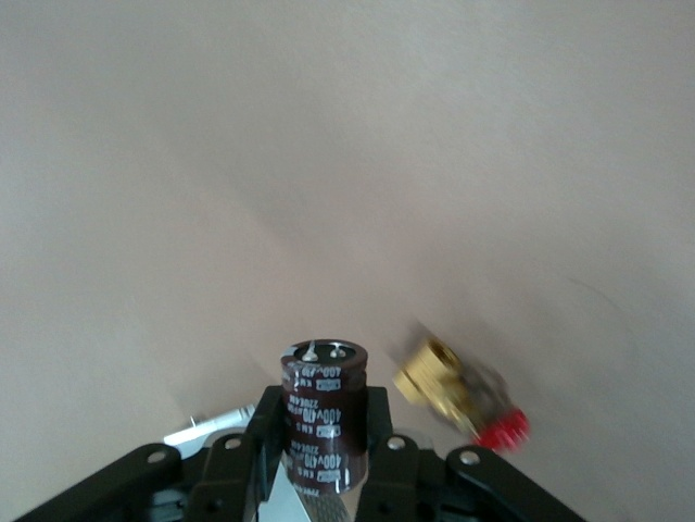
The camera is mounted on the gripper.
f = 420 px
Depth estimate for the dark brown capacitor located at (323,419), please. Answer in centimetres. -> 13.4 centimetres.
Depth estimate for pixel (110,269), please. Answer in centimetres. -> 35.6 centimetres.
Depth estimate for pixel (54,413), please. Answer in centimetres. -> 41.9 centimetres.
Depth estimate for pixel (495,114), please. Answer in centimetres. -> 23.0 centimetres.
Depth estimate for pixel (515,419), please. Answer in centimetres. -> 22.6 centimetres.
